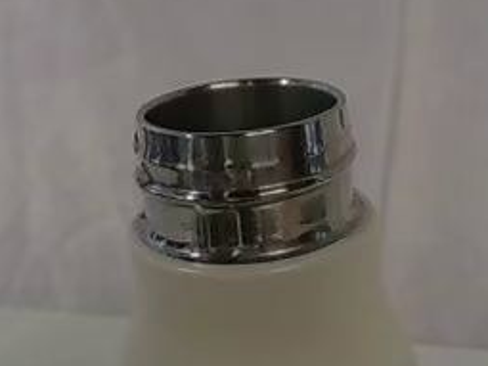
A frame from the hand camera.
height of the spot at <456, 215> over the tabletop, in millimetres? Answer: About 54 millimetres.
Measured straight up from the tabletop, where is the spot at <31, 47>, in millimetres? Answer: About 166 millimetres.
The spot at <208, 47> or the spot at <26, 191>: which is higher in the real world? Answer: The spot at <208, 47>.
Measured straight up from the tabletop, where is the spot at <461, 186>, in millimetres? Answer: About 74 millimetres.
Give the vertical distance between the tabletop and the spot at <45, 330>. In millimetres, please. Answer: About 0 millimetres.
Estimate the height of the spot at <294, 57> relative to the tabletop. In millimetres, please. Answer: About 157 millimetres.
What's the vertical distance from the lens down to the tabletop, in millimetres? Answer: About 269 millimetres.
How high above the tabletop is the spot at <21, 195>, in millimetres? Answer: About 52 millimetres.
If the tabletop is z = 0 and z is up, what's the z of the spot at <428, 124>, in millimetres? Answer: About 114 millimetres.
